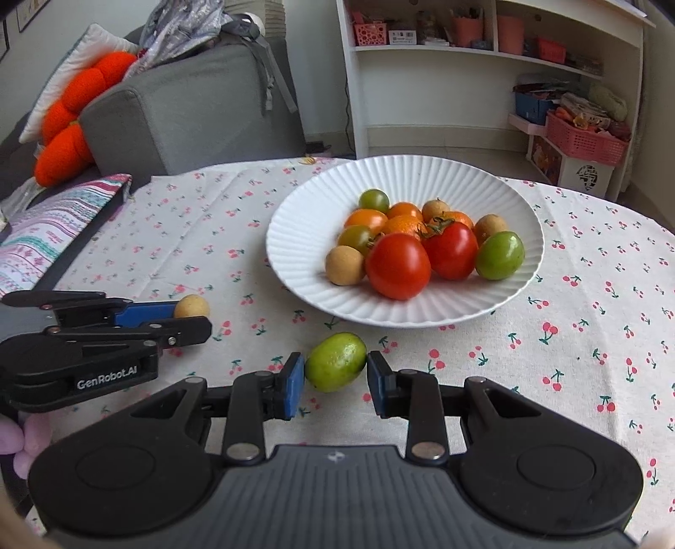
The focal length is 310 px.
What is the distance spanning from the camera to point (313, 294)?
0.612 ft

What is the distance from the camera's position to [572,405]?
139 millimetres

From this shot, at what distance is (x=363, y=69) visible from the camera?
0.993 m

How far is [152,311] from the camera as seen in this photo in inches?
7.58

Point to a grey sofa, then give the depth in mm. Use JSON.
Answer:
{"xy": [190, 104], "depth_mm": 466}

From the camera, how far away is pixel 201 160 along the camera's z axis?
0.532 metres

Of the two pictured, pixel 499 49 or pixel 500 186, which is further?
pixel 499 49

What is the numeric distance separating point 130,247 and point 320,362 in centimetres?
32.7

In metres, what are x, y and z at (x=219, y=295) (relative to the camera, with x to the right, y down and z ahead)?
(-0.096, 0.007, 0.249)

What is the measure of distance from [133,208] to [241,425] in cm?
47.3

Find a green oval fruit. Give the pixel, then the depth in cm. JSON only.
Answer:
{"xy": [335, 360], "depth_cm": 13.6}

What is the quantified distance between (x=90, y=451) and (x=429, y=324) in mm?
149

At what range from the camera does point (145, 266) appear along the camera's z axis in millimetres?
297

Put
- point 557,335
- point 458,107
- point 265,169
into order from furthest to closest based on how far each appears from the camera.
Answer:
point 458,107
point 265,169
point 557,335

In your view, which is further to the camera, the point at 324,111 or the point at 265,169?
the point at 324,111

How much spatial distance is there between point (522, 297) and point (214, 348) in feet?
0.749

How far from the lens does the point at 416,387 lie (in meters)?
0.089

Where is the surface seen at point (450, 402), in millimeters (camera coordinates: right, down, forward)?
(37, 36, 90)

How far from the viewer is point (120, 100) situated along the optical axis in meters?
0.347
